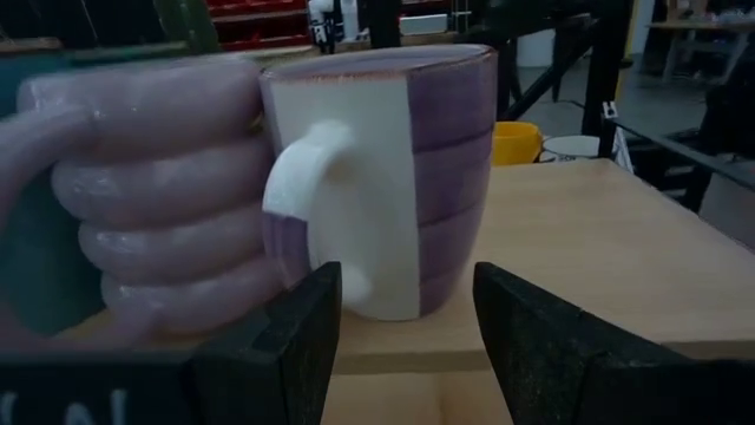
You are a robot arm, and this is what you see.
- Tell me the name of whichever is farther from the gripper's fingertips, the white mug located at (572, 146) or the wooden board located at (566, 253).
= white mug
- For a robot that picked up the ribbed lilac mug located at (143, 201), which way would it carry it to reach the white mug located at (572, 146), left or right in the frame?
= right
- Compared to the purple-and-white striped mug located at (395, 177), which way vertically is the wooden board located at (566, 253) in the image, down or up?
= down
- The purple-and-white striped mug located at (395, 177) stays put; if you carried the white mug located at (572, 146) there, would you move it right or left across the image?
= left
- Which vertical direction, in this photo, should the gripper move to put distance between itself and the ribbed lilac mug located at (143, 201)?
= down
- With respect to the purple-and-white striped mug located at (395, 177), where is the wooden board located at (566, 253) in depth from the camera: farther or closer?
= farther
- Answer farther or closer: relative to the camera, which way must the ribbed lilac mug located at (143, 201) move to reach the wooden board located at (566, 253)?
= farther
